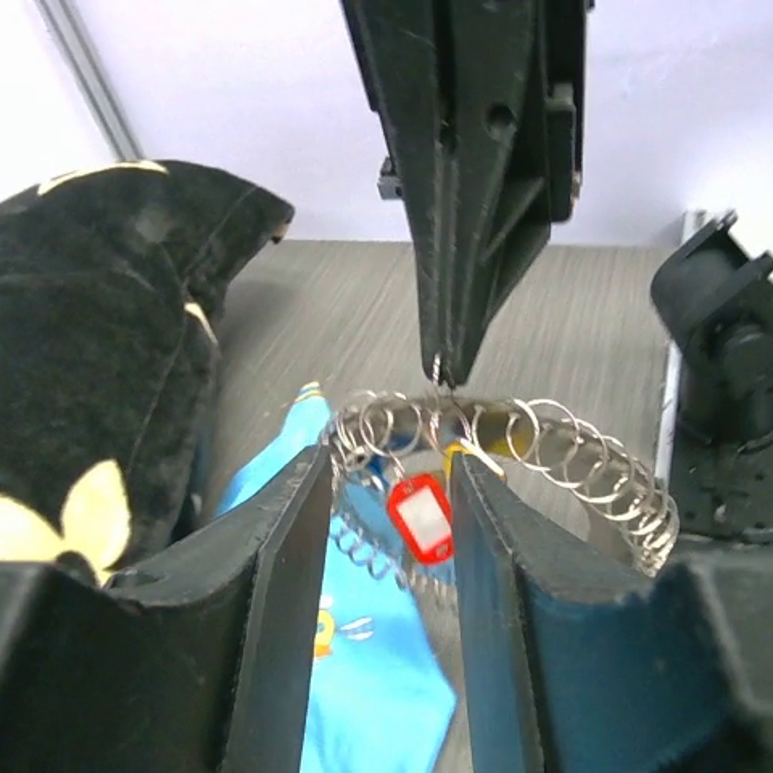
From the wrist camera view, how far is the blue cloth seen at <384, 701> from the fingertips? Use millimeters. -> 260 millimeters
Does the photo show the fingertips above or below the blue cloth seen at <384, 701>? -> above
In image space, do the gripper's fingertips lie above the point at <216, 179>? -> no
